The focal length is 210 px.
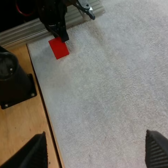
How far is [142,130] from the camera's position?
0.42 metres

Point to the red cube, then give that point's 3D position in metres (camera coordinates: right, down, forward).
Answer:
(59, 48), at (-0.065, -0.094, 0.567)

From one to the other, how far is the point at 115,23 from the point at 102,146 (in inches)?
14.40

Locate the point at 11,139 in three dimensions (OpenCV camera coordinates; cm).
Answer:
(-15.7, 12.2, 46.8)

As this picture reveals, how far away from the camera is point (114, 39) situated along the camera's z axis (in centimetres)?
58.7

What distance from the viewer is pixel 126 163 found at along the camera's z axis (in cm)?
39.2

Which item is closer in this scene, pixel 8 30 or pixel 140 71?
pixel 140 71

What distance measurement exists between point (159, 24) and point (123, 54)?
0.14 m

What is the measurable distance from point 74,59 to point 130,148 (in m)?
0.28

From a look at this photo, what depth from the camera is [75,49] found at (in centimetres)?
59.5

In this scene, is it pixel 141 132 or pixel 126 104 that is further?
pixel 126 104

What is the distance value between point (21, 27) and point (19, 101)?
0.888 ft

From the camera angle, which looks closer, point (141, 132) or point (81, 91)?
point (141, 132)

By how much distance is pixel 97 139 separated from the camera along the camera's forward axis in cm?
43.0

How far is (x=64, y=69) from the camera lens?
0.56m

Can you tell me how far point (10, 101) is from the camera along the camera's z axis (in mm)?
523

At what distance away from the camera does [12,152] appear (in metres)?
0.45

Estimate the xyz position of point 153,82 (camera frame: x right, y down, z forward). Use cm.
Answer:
(15.7, -0.3, 48.1)
